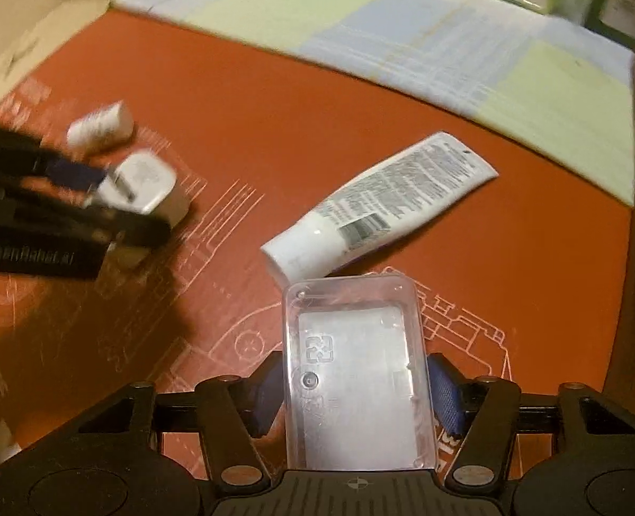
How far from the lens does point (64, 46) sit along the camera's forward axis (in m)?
0.370

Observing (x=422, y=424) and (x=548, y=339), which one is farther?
(x=548, y=339)

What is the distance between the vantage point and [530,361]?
163 mm

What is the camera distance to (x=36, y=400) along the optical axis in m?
0.179

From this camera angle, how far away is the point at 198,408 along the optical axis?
0.270ft

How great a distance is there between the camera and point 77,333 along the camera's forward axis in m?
0.197

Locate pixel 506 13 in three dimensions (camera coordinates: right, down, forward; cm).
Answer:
(17.0, -23.2, 28.9)

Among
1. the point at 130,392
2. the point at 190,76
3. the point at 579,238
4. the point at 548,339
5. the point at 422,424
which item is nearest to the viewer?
the point at 130,392

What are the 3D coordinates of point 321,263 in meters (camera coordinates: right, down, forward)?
(0.002, 0.002, 0.175)

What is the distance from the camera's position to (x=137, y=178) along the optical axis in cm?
19.8

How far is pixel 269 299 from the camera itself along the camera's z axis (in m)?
0.194

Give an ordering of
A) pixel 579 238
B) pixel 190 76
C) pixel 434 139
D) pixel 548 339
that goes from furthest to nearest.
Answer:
pixel 190 76, pixel 434 139, pixel 579 238, pixel 548 339

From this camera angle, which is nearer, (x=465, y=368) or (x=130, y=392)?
(x=130, y=392)

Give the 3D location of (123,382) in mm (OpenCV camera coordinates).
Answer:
(-102, 63, 181)

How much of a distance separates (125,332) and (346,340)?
0.429 ft

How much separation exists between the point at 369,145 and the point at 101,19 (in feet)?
1.391

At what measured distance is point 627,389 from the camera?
0.415 ft

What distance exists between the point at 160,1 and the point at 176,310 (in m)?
0.379

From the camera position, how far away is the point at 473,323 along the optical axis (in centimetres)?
17.6

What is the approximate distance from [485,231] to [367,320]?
0.102 meters

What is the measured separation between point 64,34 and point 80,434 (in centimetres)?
144.9

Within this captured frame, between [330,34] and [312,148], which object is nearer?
[312,148]

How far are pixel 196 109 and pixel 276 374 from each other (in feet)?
0.716
